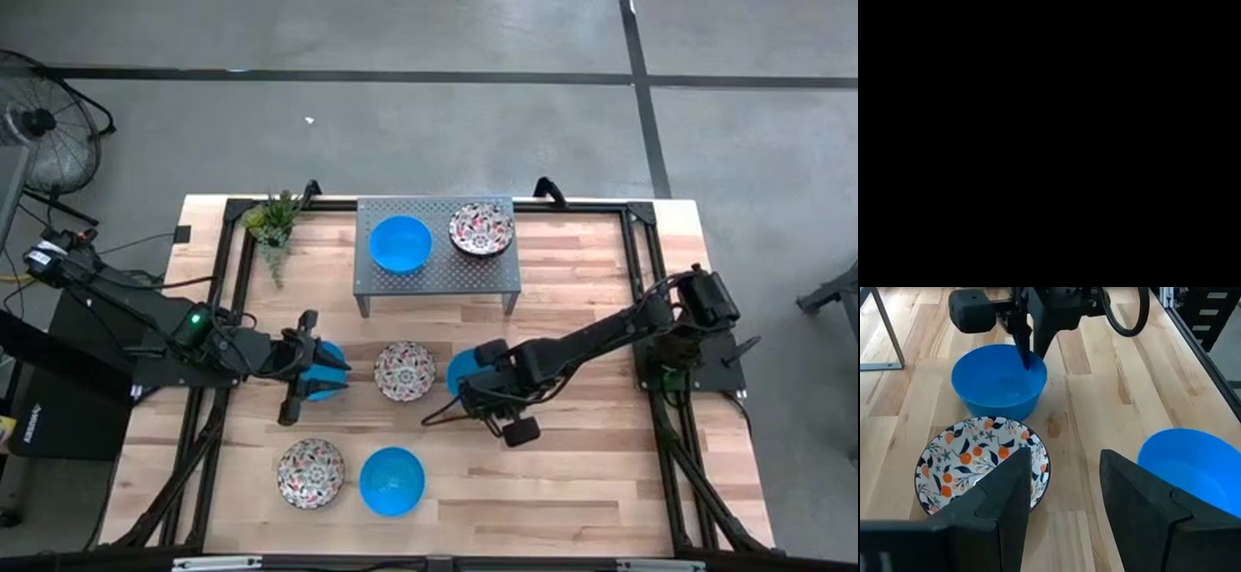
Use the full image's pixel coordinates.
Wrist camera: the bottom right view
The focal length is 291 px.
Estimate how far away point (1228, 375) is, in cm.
190.2
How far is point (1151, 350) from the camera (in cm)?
48.6
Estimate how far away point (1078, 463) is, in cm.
33.4
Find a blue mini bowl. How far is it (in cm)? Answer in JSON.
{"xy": [1000, 384], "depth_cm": 41.3}
